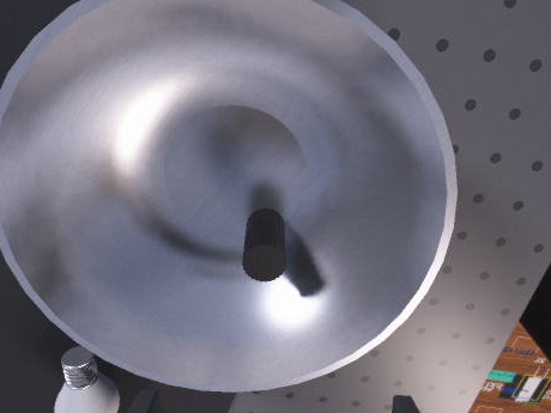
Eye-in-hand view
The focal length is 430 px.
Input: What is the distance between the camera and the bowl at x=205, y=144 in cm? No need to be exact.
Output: 16
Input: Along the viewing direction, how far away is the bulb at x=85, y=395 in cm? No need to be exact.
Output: 19
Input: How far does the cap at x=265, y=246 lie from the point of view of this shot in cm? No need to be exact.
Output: 15
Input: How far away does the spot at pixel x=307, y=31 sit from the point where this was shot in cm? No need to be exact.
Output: 12
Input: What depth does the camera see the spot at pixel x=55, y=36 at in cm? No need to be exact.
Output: 11
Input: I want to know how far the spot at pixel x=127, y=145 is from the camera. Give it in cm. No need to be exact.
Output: 16
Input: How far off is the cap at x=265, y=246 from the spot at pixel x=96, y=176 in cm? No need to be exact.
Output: 7
